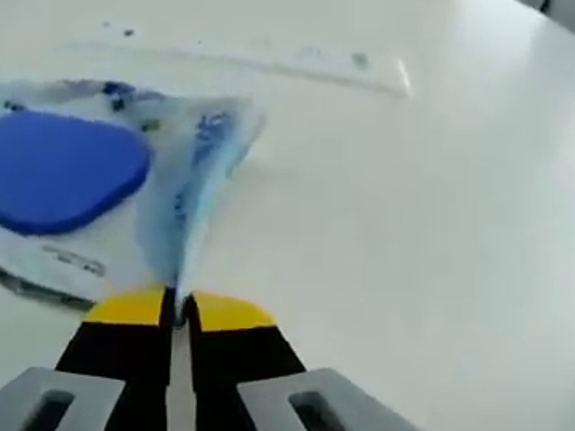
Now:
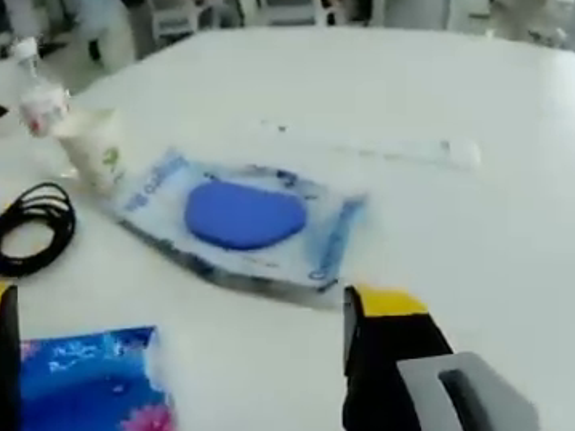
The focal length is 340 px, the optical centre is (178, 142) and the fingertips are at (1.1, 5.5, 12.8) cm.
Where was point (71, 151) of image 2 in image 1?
out of view
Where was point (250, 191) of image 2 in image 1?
[63, 124]
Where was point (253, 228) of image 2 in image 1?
[65, 191]
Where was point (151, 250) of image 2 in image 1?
out of view
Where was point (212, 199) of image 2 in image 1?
[7, 145]
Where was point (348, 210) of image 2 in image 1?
[206, 145]
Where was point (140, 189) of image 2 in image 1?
out of view
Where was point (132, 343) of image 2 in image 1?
out of view
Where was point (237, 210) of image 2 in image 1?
[42, 160]
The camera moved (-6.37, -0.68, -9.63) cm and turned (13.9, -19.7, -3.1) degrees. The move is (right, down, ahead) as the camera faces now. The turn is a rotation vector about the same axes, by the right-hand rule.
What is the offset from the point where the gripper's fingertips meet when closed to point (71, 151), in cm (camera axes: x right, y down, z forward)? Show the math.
In image 1: out of view, so can't triangulate
Estimated depth ≈ 33.1 cm
Right of the camera ≈ -10.8 cm
Down from the camera ≈ 0.9 cm
From the fingertips = (right, down, depth) - fingertips = (-10.8, 0.9, 33.1) - (1.1, 5.5, 12.8) = (-11.9, -4.6, 20.3) cm
If I closed now, would that point be between the fingertips? no
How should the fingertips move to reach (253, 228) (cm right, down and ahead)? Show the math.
In image 1: (65, 191)
Lens distortion: too large to triangulate
Estimated depth ≈ 24.8 cm
Right of the camera ≈ 5.7 cm
Down from the camera ≈ 6.5 cm
From the fingertips = (right, down, depth) - fingertips = (5.7, 6.5, 24.8) - (1.1, 5.5, 12.8) = (4.6, 1.0, 12.0) cm
If I closed now, would that point be between the fingertips? no
